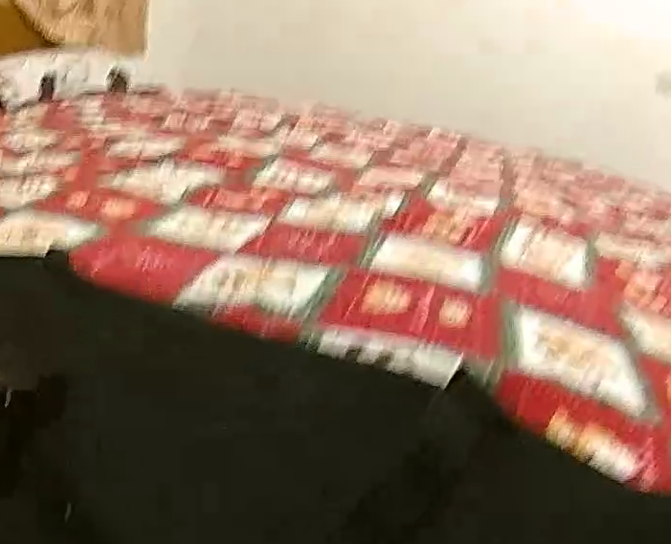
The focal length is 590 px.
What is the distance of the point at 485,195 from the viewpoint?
0.70 metres

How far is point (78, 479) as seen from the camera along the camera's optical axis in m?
0.17

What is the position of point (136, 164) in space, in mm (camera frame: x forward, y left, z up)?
(612, 211, 125)

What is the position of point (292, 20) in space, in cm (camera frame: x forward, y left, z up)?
(232.3, 16.6, 107.7)

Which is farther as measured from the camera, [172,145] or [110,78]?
[110,78]

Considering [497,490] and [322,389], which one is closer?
[497,490]

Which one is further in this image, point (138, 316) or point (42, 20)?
point (42, 20)

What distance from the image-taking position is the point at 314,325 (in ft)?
0.96

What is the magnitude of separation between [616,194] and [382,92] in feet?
4.69

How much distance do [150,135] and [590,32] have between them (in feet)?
6.55

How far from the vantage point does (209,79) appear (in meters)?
2.46

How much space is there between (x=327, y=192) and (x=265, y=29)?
2.01 meters

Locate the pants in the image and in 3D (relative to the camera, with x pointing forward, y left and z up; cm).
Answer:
[407,506], at (18.0, -2.4, -7.5)

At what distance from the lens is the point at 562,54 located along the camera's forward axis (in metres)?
2.16

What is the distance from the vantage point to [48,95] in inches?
46.25

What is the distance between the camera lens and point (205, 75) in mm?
2455

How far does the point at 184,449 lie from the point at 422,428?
87mm

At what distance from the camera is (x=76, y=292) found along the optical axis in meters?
0.27
